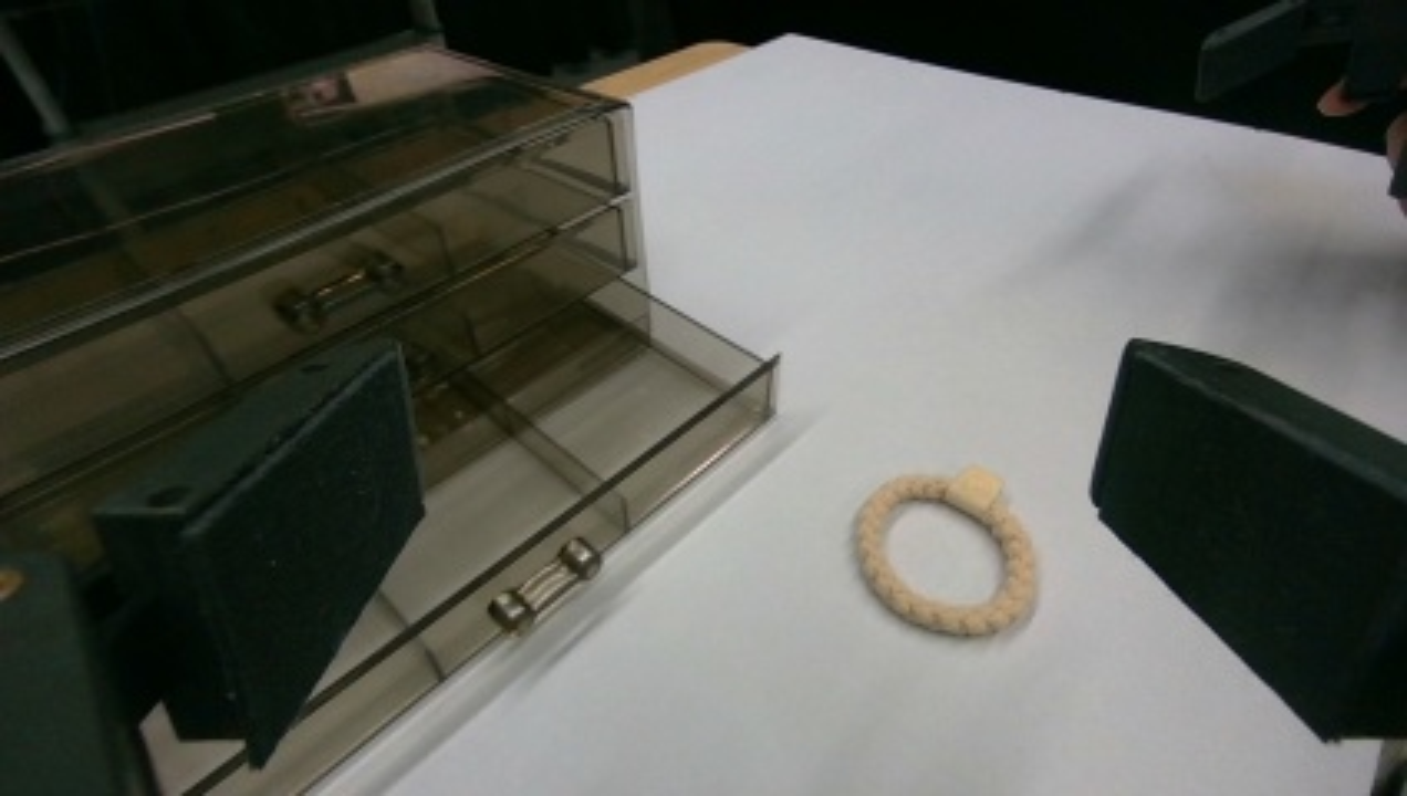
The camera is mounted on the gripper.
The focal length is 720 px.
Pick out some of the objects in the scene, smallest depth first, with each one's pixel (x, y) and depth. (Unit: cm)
- transparent plastic drawer box: [482, 220], 23.3 cm
- beige braided ring: [977, 492], 24.2 cm

